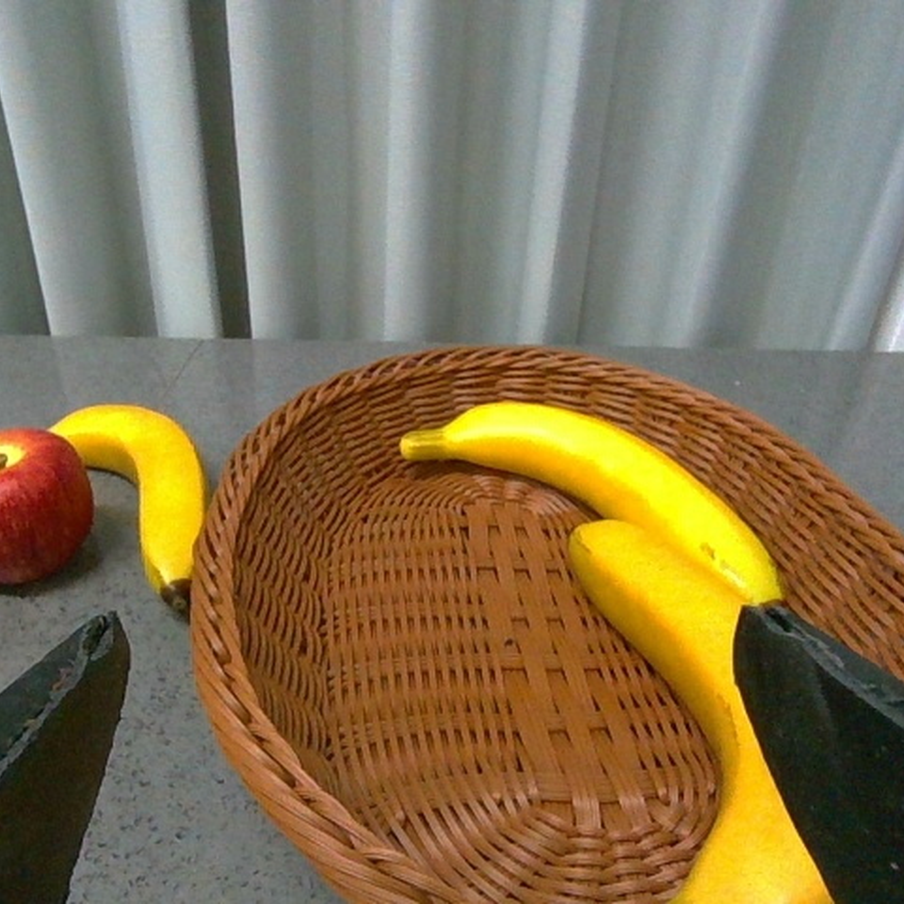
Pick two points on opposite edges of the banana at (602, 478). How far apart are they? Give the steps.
True size: about 16.1 cm
Endpoints: (454, 418), (761, 544)
Size in the image = sqrt((761 - 454)^2 + (544 - 418)^2) = 332 px
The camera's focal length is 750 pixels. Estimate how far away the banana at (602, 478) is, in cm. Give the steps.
Distance from the camera = focal length * true size / size in the image = 750 * 16.1 / 332 = 36.4 cm
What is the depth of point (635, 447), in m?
0.363
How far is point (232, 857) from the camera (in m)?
0.241
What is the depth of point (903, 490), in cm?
42.5
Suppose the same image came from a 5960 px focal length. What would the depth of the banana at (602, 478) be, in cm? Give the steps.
Distance from the camera = focal length * true size / size in the image = 5960 * 16.1 / 332 = 289.0 cm
